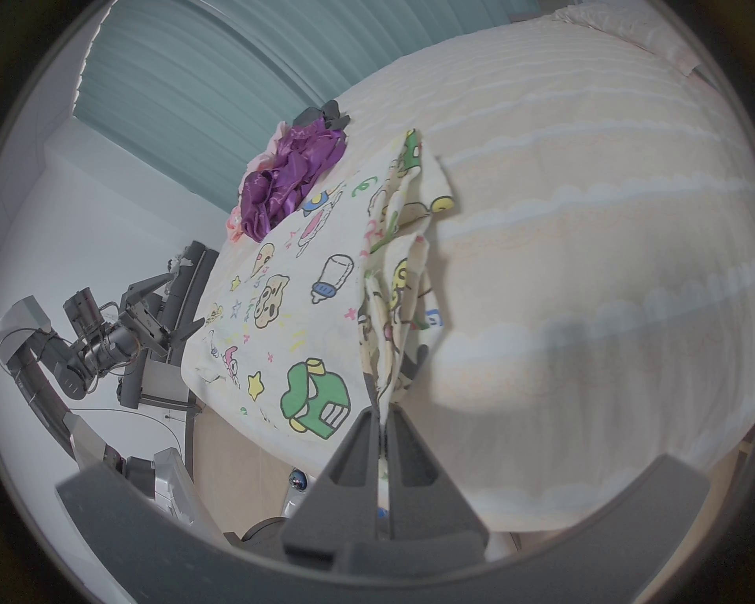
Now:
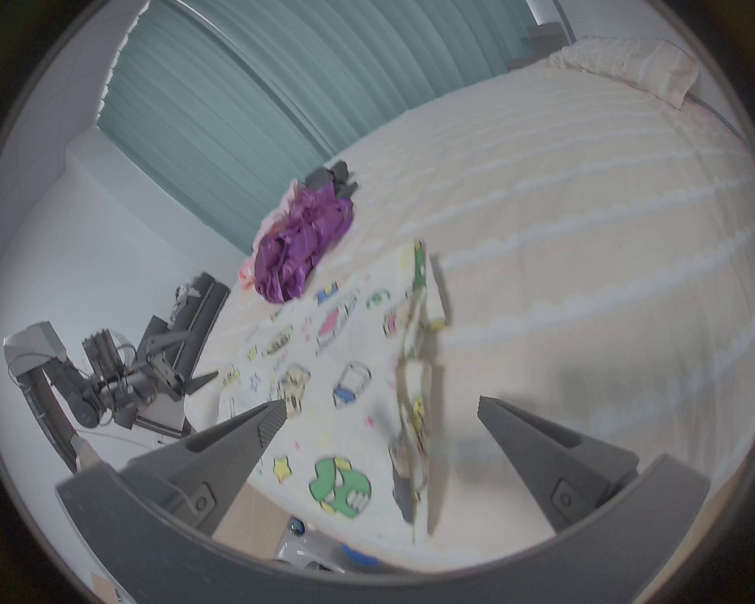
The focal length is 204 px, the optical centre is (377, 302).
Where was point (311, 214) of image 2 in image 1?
[300, 146]
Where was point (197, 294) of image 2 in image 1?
[189, 263]
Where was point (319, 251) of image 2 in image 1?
[309, 179]
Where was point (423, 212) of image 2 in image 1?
[423, 125]
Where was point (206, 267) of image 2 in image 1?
[197, 236]
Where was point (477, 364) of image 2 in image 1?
[501, 249]
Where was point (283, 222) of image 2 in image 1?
[270, 162]
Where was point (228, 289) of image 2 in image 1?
[219, 252]
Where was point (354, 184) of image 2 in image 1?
[346, 118]
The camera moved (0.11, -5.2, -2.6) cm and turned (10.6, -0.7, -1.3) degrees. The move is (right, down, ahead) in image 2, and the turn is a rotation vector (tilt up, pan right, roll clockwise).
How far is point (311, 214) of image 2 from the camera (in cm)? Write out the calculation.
In image 1: (300, 146)
Lens distortion: too large to triangulate
Depth by eye ≈ 38.1 cm
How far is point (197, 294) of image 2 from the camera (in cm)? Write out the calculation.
In image 1: (189, 263)
Lens distortion: too large to triangulate
Depth by eye ≈ 158.4 cm
